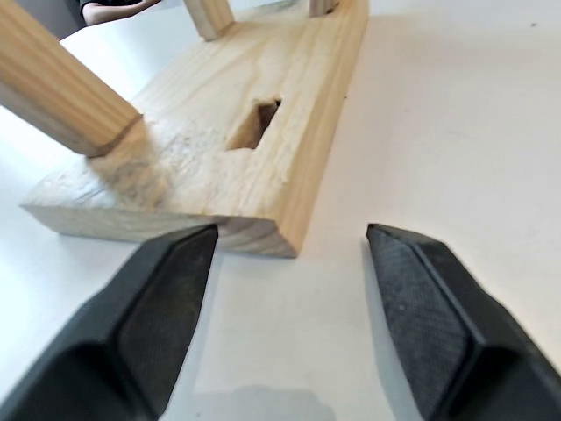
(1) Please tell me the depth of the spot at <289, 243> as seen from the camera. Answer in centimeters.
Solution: 9.8 centimeters
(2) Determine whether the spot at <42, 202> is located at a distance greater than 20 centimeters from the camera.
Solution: No
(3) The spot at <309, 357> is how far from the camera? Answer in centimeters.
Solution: 8.3 centimeters
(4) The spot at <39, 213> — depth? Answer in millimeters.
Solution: 137 millimeters
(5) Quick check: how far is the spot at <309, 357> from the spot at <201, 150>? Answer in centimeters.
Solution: 9.4 centimeters
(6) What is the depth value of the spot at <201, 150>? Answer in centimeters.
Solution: 11.8 centimeters
